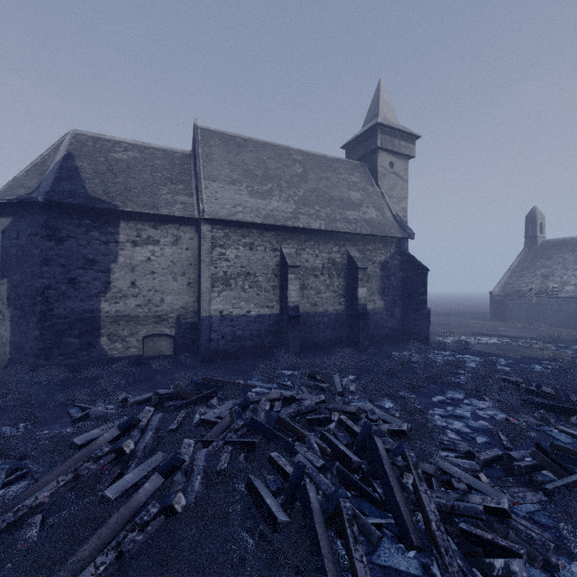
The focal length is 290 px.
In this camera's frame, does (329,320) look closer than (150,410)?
No

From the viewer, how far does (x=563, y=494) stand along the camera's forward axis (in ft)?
14.5

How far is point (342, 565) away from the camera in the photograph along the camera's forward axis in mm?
3572

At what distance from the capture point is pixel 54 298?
11898mm

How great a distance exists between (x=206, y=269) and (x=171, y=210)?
313 cm

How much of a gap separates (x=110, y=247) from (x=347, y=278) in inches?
484

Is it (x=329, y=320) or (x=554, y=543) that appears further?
(x=329, y=320)

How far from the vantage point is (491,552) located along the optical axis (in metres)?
3.72

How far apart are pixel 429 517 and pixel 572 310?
1263 inches

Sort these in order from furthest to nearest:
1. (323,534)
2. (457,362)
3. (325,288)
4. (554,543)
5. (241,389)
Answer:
(325,288) > (457,362) > (241,389) > (554,543) > (323,534)

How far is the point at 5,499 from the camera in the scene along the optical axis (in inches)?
185

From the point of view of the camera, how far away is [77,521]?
3727 millimetres

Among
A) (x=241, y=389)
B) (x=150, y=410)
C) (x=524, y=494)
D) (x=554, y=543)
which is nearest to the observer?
(x=554, y=543)

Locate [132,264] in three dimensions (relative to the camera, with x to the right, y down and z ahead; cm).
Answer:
(-706, -108, 1310)

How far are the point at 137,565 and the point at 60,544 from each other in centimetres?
123

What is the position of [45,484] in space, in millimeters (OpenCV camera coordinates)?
(-4069, 3284, 4832)

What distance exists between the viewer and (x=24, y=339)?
12.1m

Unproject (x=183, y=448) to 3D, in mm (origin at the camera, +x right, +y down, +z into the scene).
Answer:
(-1990, 3031, 5465)

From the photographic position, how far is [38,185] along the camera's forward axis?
40.0ft

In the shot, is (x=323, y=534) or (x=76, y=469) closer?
(x=323, y=534)

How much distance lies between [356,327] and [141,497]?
1364cm

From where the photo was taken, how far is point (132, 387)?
1053 centimetres

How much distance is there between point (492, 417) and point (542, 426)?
1.04 metres
